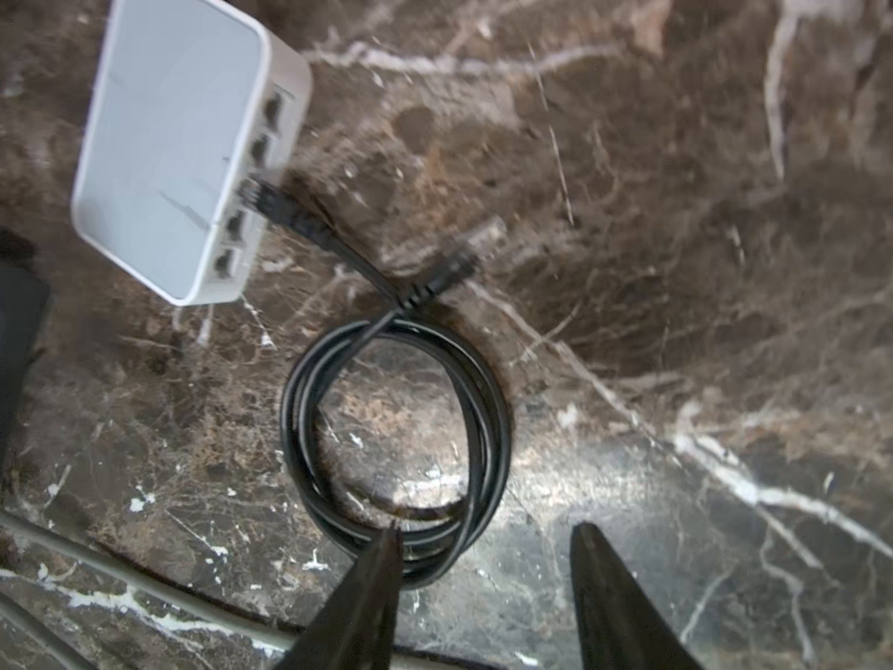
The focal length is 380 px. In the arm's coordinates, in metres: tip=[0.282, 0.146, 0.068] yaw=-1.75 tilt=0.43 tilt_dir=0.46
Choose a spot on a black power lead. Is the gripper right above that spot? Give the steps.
Black power lead: at (434, 548)
Where the gripper would land: (521, 449)
Offset right in the image ≈ -0.038 m
Offset up in the image ≈ -0.044 m
Image right, in the arm's axes = (cos(yaw), sin(yaw)) = (cos(-1.75), sin(-1.75)) = (-0.178, -0.984)
Image up, in the arm's axes = (-sin(yaw), cos(yaw)) = (0.984, -0.178)
Move = offset right × image right + offset up × image up = -0.038 × (-0.178, -0.984) + (-0.044) × (0.984, -0.178) = (-0.037, 0.045) m
Goal = tip + move = (0.282, 0.146) + (-0.037, 0.045) = (0.245, 0.191) m
Length of the move = √((-0.037)² + 0.045²) = 0.058 m
Lined up (within 0.02 m)? 0.058 ≥ 0.02, so no
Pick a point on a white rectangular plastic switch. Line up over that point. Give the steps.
White rectangular plastic switch: at (203, 87)
Where the gripper would land: (521, 449)
Offset right in the image ≈ -0.116 m
Offset up in the image ≈ 0.127 m
Image right, in the arm's axes = (cos(yaw), sin(yaw)) = (cos(-1.75), sin(-1.75)) = (-0.178, -0.984)
Image up, in the arm's axes = (-sin(yaw), cos(yaw)) = (0.984, -0.178)
Move = offset right × image right + offset up × image up = -0.116 × (-0.178, -0.984) + 0.127 × (0.984, -0.178) = (0.146, 0.092) m
Goal = tip + move = (0.282, 0.146) + (0.146, 0.092) = (0.428, 0.238) m
Length of the move = √(0.146² + 0.092²) = 0.173 m
Lined up to begin with (within 0.02 m)? 0.173 ≥ 0.02, so no
